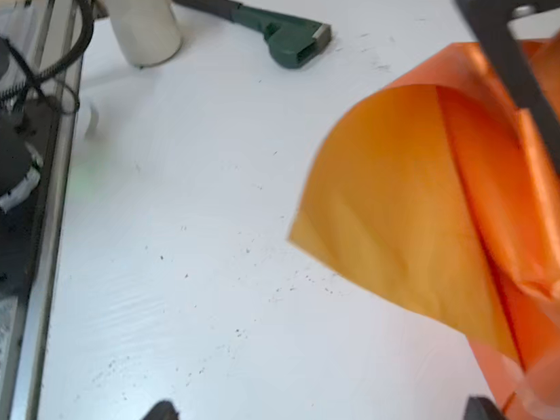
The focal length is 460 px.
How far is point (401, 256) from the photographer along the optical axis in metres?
0.148

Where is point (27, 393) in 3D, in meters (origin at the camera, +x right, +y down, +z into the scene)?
(-0.150, 0.101, 0.299)

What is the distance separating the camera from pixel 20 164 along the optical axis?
372mm

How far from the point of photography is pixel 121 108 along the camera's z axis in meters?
0.446

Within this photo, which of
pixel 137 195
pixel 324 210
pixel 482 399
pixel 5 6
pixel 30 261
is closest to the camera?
pixel 482 399

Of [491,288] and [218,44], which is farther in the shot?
[218,44]

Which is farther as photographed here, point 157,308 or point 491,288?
point 157,308

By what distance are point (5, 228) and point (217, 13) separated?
0.976 ft

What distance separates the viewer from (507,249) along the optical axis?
16.2 centimetres

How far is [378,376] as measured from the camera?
270 millimetres

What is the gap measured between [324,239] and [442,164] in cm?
7.5

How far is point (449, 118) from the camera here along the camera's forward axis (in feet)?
0.586

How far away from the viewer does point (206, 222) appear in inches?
13.95

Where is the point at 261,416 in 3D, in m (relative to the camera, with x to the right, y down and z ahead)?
(-0.008, 0.108, 0.270)

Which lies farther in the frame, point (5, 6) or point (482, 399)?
point (5, 6)

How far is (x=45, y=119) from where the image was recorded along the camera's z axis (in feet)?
1.424

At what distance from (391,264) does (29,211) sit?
1.054ft

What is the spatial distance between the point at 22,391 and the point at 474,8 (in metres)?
0.316

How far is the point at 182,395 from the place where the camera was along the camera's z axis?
0.935ft

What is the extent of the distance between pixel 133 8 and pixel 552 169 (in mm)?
403

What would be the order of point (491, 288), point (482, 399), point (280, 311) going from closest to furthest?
point (482, 399) < point (491, 288) < point (280, 311)

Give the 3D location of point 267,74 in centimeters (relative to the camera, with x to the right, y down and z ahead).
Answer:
(-1.0, -12.6, 44.4)

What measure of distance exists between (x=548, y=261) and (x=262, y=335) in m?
0.187
